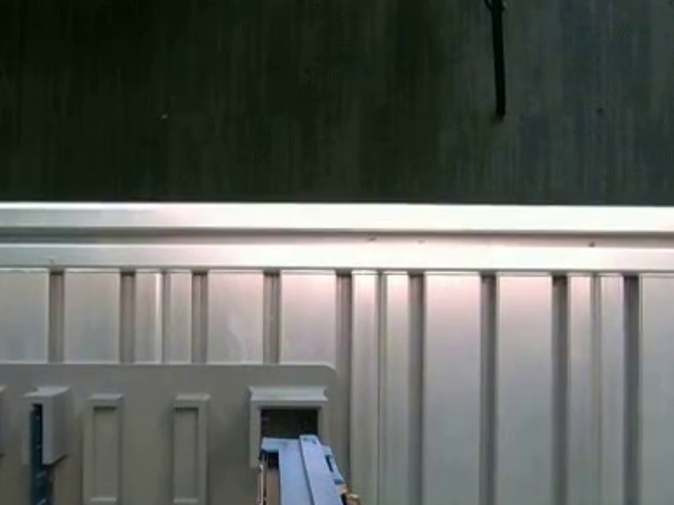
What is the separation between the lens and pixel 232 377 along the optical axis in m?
0.364

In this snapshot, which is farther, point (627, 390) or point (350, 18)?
point (350, 18)

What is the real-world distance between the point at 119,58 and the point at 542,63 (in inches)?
29.30

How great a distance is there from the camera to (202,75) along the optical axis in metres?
1.215

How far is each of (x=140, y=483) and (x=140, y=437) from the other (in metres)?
0.024

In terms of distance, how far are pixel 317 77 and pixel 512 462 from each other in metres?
0.962

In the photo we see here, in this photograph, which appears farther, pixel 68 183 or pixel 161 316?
pixel 68 183

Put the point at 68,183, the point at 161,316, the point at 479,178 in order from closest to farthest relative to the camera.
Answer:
the point at 161,316, the point at 68,183, the point at 479,178

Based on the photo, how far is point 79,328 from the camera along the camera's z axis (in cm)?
36.4

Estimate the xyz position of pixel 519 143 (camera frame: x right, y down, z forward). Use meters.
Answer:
(0.316, -0.188, 1.264)

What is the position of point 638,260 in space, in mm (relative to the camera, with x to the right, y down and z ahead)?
(165, 5, 399)

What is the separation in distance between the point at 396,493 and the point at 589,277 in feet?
0.524

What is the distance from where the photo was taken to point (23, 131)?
117.1 cm

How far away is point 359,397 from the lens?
37.6cm

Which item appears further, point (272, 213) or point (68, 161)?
point (68, 161)

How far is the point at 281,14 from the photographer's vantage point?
4.079 ft

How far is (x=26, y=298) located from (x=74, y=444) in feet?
0.277

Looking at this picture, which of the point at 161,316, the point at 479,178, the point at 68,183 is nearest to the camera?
the point at 161,316

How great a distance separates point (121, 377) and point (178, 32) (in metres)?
0.988

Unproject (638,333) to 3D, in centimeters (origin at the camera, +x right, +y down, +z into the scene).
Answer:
(16.5, 4.5, 39.5)

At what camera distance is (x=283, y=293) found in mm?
378

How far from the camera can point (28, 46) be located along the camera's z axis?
118.9cm

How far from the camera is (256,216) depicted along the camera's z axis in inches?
14.97
